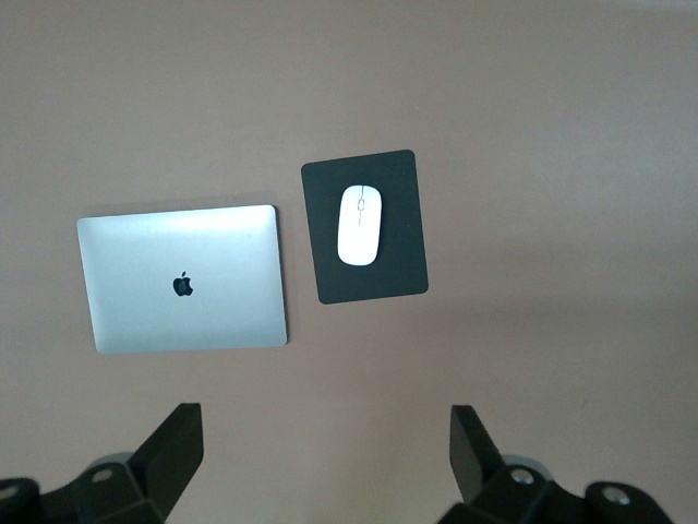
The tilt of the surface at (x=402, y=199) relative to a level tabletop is 0°.
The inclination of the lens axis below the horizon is 82°.
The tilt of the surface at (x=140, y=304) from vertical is 89°.
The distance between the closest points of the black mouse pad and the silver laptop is 44 millimetres.
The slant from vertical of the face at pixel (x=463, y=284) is 90°.
